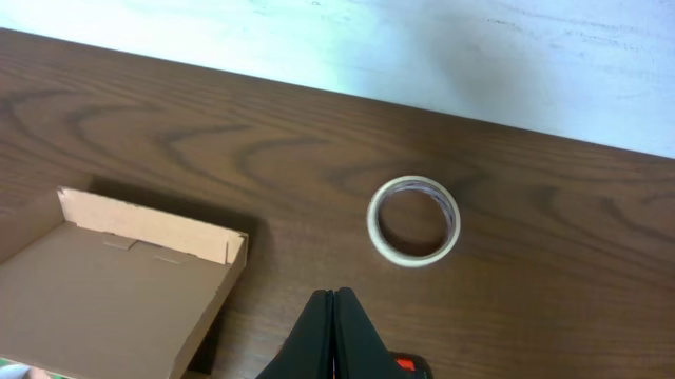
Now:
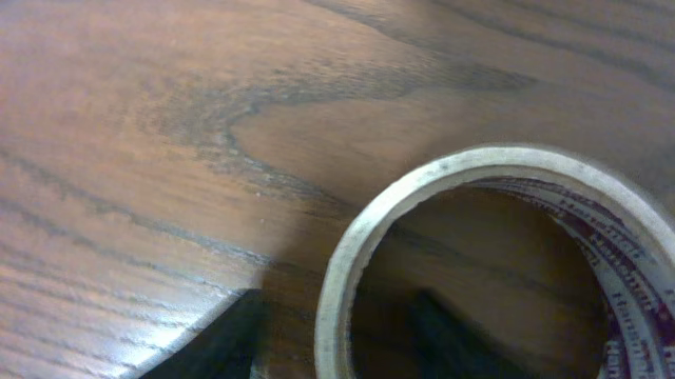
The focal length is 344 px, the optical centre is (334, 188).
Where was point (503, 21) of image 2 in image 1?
[414, 145]
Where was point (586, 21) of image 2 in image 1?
[438, 144]
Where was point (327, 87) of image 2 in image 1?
[366, 167]
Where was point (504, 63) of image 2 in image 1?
[415, 157]
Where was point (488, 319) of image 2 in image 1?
[417, 227]
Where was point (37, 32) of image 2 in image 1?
[280, 155]
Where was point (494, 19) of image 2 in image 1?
[411, 145]
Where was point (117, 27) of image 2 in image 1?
[303, 153]
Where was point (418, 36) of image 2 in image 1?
[390, 151]
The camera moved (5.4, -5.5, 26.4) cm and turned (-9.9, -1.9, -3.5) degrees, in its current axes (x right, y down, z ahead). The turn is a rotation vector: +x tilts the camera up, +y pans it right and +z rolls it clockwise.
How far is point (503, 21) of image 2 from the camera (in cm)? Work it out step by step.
Match in image 1: (414, 145)
Lens distortion: small
With the camera's turn undone = (414, 145) rotated by (9.9, 1.9, 3.5) degrees = (434, 88)
Parallax in x = 434 − 503 = -69 px
Pixels from centre = 434 − 334 = 100 px
Depth = (focal length × move right − pixels from centre × move ahead) / parallax = (344 × 5.4 − 100 × 26.4) / (-69) = (1857.6 − 2640) / (-69) = -782.4 / (-69) = 11.3 cm
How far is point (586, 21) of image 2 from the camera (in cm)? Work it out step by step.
Match in image 1: (438, 144)
Lens distortion: small
With the camera's turn undone = (438, 144) rotated by (9.9, 1.9, 3.5) degrees = (459, 88)
Parallax in x = 459 − 586 = -127 px
Pixels from centre = 459 − 334 = 125 px
Depth = (focal length × move right − pixels from centre × move ahead) / parallax = (344 × 5.4 − 125 × 26.4) / (-127) = (1857.6 − 3300) / (-127) = -1442.4 / (-127) = 11.4 cm
